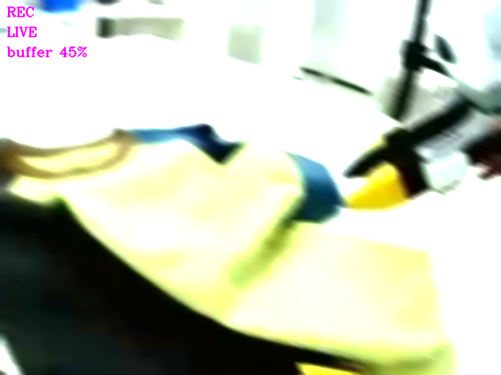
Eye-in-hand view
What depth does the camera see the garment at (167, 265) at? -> 17.5cm
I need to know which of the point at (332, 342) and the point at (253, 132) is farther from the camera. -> the point at (253, 132)
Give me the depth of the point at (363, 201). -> 26.1cm
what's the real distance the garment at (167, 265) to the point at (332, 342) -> 8.6cm
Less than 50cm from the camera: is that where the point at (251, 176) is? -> yes
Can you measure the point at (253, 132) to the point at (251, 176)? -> 20.6cm
